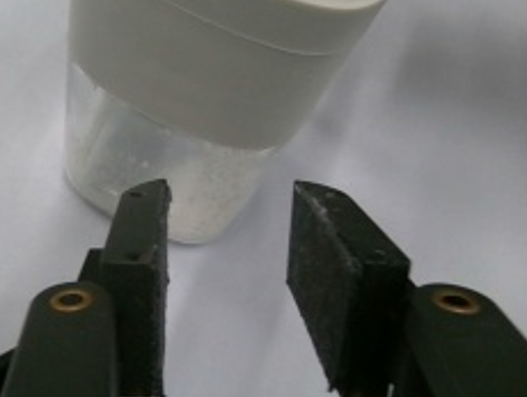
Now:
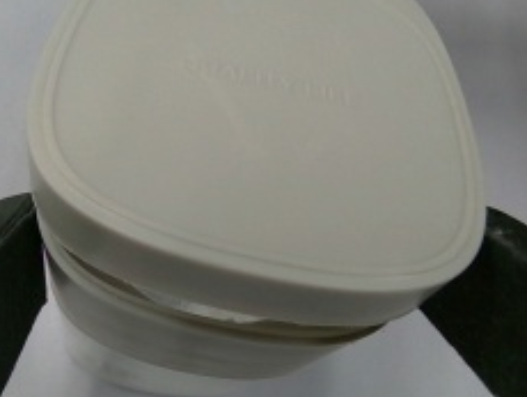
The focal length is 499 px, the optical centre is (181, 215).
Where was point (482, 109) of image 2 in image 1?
[484, 91]
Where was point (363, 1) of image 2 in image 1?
out of view
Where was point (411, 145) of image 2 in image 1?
out of view
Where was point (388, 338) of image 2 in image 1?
hidden
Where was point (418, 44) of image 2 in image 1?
out of view
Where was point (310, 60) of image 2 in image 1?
out of view
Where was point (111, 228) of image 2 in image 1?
out of view
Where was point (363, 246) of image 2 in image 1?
out of view
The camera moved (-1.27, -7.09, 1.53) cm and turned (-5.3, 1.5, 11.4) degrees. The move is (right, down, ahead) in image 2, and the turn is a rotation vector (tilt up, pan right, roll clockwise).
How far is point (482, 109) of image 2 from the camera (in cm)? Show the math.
In image 1: (484, 91)
Lens distortion: small
With the camera's turn undone = (484, 91) rotated by (5.3, -1.5, -11.4) degrees = (441, -15)
Disparity in y = -15 - 109 = -124 px
Pixels from centre = -15 - 215 = -230 px
Depth = (focal length * move down - pixels from centre * move ahead) / disparity = (499 * (-7.09) - (-230) * 1.53) / (-124) = (-3537.91 - (-351.9)) / (-124) = -3186.01 / (-124) = 25.7 cm
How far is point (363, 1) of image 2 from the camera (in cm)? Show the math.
In image 1: out of view, so can't triangulate
Estimated depth ≈ 9.2 cm
